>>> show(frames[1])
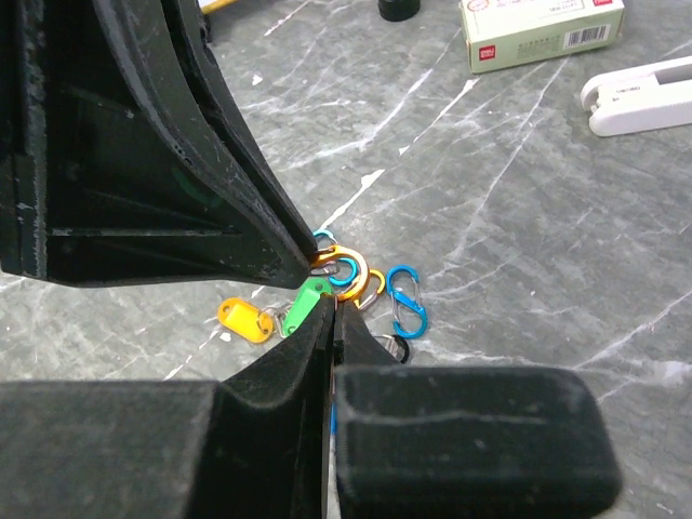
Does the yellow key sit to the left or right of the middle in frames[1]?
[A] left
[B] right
A
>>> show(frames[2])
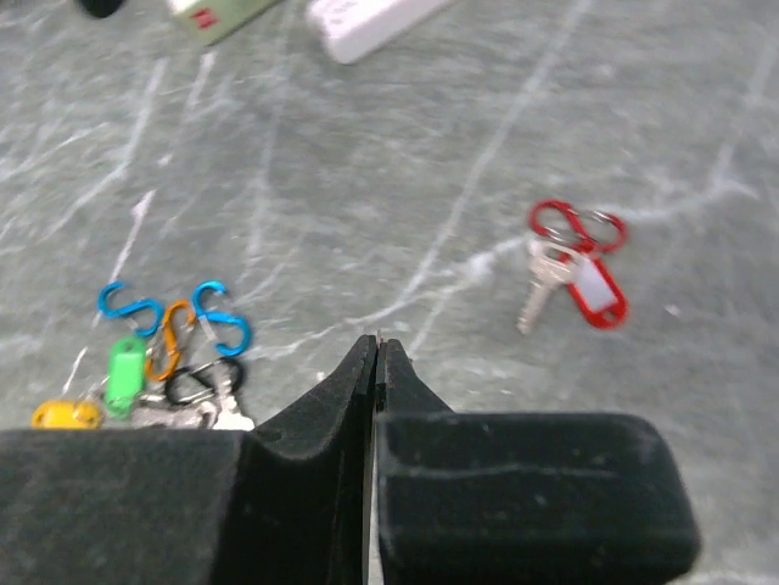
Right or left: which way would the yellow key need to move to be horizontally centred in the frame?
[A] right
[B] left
A
